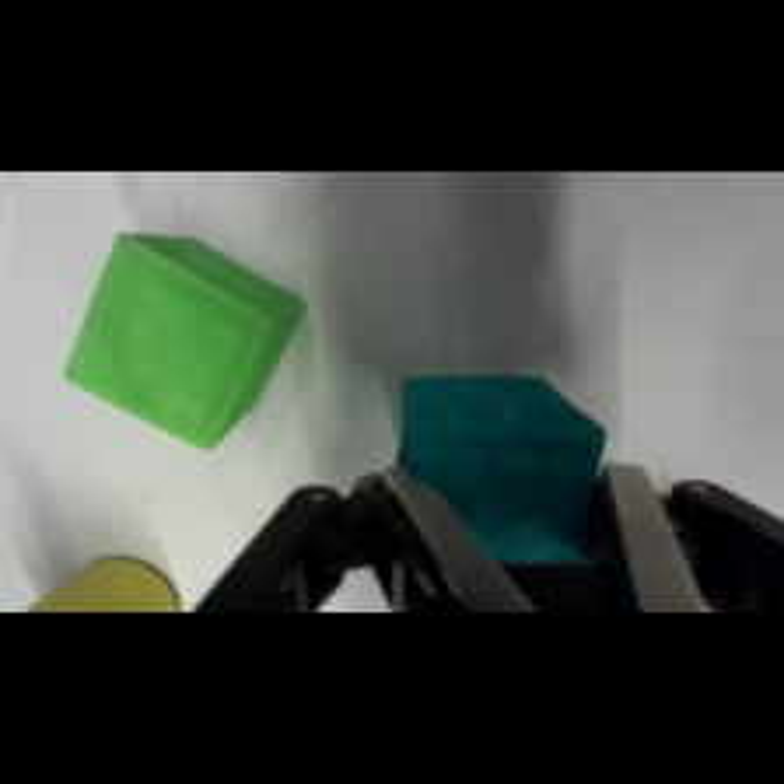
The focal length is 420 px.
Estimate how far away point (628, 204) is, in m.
0.173
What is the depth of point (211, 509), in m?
0.218
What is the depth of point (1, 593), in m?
0.237
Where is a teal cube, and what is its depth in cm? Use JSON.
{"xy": [512, 460], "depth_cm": 11.2}
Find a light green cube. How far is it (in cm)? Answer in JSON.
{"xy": [176, 337], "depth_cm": 14.0}
